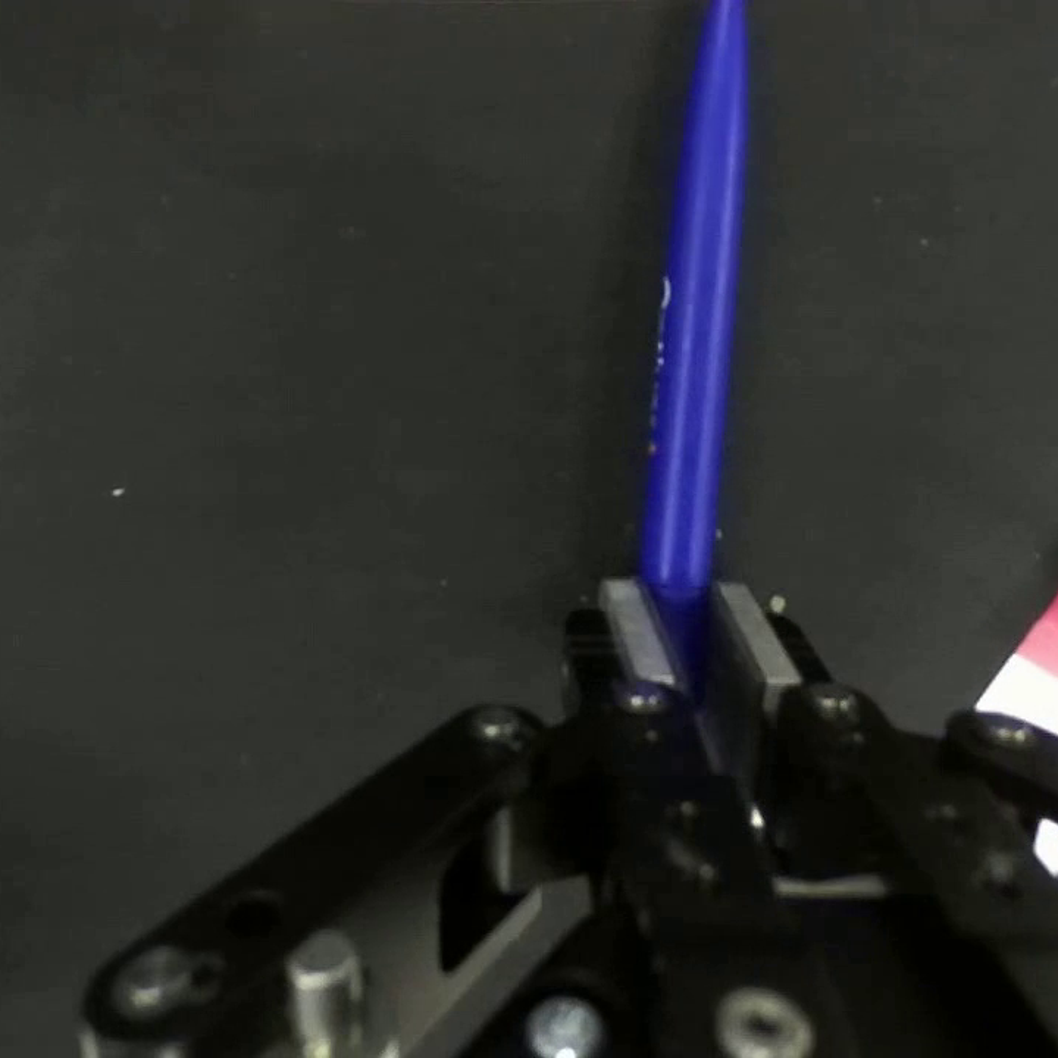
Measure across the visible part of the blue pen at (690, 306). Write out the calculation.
Real size ≈ 1.1 cm
Edges: (662, 304), (735, 311)
Apparent size = √((735 - 662)² + (311 - 304)²) = 73 px
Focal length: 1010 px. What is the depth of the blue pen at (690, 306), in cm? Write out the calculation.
Depth = focal length · real size / apparent size = 1010 · 1.1 / 73 = 15.2 cm
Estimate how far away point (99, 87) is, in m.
0.147
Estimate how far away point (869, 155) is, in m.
0.154
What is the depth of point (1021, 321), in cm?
16.1
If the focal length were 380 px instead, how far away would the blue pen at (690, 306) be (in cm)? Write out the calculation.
Depth = focal length · real size / apparent size = 380 · 1.1 / 73 = 5.7 cm
